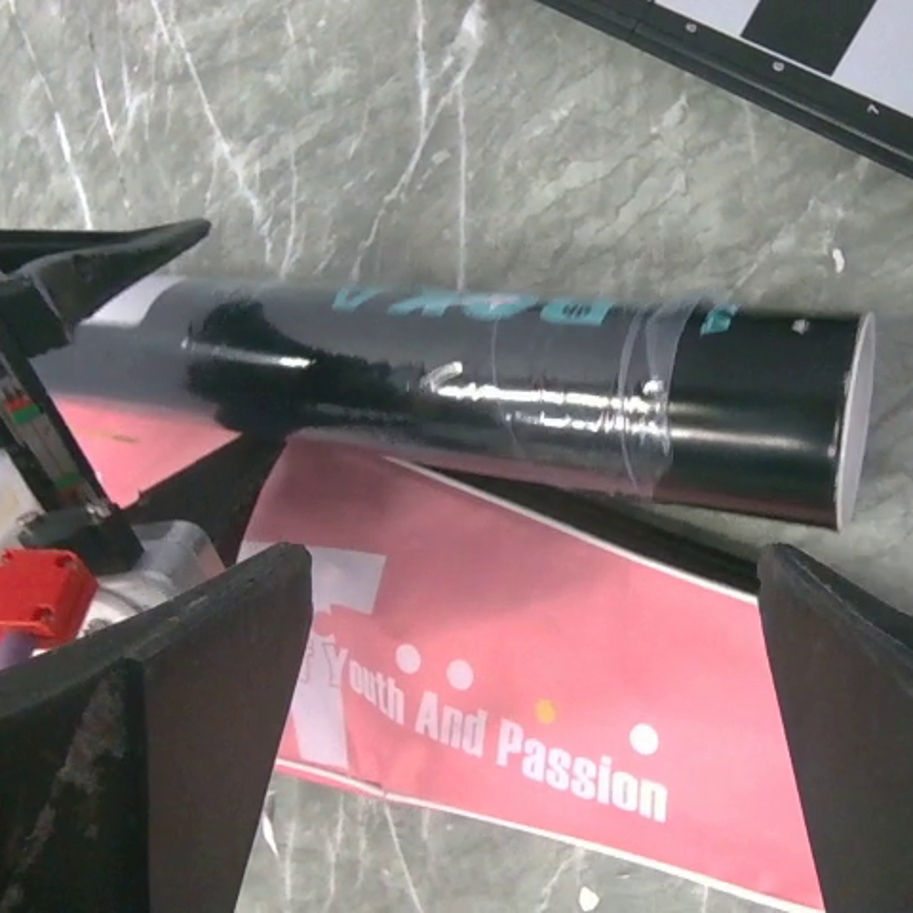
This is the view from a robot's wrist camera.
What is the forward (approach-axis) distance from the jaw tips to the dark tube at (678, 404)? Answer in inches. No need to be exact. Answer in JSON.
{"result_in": 3}
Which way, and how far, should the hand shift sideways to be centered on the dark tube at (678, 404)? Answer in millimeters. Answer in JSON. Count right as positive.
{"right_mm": 39}
